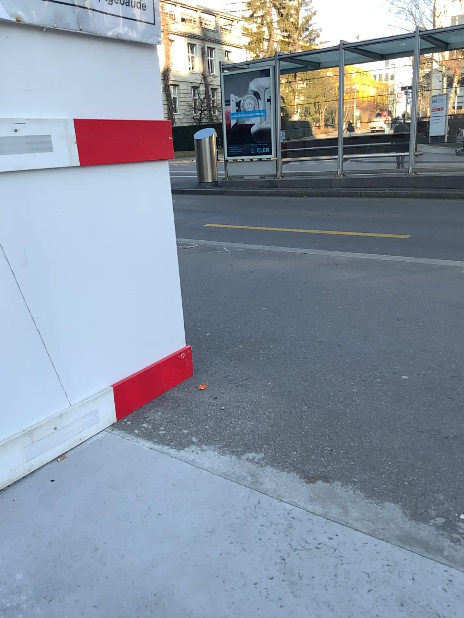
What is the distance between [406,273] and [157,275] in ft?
8.55

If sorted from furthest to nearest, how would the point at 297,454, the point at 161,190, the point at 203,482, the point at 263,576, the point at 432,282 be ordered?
the point at 432,282
the point at 161,190
the point at 297,454
the point at 203,482
the point at 263,576

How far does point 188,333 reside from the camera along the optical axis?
9.73 ft

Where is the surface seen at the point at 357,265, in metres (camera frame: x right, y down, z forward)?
(1.08, -0.31, 4.38)

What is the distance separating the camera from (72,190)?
1.70m

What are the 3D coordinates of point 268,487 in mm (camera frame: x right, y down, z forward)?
(114, 569, 1574)

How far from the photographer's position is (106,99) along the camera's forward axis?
5.84 ft

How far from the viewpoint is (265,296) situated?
11.8 feet

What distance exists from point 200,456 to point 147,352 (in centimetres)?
54

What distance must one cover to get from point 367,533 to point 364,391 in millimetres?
868

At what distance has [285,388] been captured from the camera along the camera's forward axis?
7.27 feet

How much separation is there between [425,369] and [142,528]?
149 cm

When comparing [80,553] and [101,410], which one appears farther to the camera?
[101,410]

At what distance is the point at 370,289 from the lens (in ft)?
12.0

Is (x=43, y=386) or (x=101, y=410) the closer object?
(x=43, y=386)

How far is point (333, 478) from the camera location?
1.60 m

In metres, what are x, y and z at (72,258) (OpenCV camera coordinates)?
(-0.54, -0.15, 1.74)

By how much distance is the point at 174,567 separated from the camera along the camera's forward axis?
1.27 metres

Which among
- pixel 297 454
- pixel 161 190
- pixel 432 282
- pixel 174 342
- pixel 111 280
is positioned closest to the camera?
pixel 297 454

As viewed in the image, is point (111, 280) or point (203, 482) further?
point (111, 280)

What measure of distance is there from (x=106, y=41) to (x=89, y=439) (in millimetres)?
1388

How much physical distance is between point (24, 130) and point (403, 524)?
1.54 m

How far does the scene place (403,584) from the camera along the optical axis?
3.91 feet
